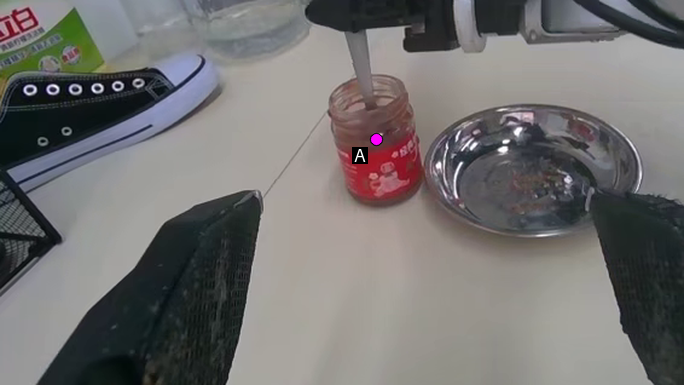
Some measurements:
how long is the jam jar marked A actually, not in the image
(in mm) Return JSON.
{"result_mm": 81}
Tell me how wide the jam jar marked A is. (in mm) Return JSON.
{"result_mm": 56}
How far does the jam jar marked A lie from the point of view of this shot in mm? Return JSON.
{"result_mm": 328}
